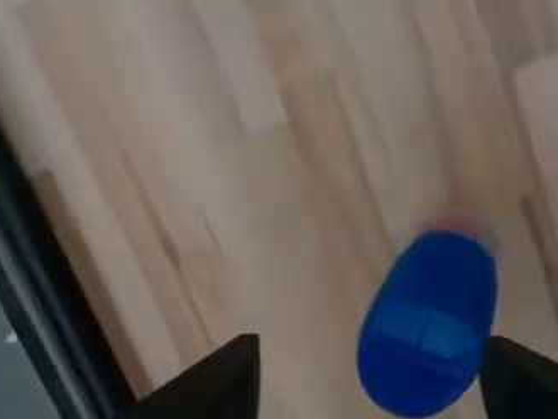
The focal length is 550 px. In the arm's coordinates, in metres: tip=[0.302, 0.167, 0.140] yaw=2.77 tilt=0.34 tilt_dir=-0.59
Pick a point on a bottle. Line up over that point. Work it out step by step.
Bottle: at (426, 323)
Spot straight below the gripper: (437, 272)
Offset right in the image ~ -0.001 m
Offset up in the image ~ -0.013 m
Image right, in the arm's axes = (cos(yaw), sin(yaw)) = (cos(2.77), sin(2.77)) = (-0.932, 0.363)
Image up, in the arm's axes = (-sin(yaw), cos(yaw)) = (-0.363, -0.932)
Move = offset right * image right + offset up * image up = -0.001 * (-0.932, 0.363) + (-0.013) * (-0.363, -0.932) = (0.006, 0.012) m
Goal = tip + move = (0.302, 0.167) + (0.006, 0.012) = (0.308, 0.179) m
Distance to move = sqrt(0.006**2 + 0.012**2) = 0.013 m
Lined up already (within 0.02 m)? 0.013 < 0.02, so yes
